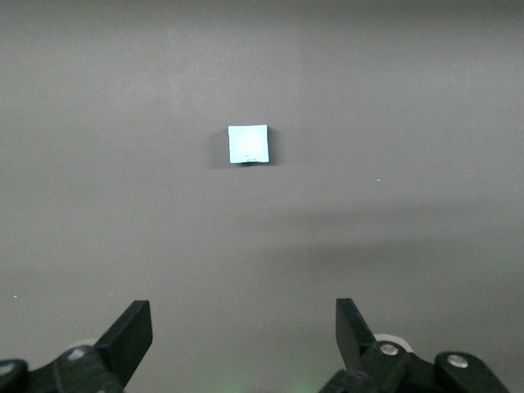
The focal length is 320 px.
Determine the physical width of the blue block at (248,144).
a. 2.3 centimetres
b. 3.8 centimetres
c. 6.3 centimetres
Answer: c.
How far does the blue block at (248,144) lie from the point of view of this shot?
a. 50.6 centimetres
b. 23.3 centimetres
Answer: a.
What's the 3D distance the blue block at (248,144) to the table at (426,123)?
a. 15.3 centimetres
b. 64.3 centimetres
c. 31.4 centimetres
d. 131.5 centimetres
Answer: c.
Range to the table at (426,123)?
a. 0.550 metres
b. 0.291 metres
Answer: a.
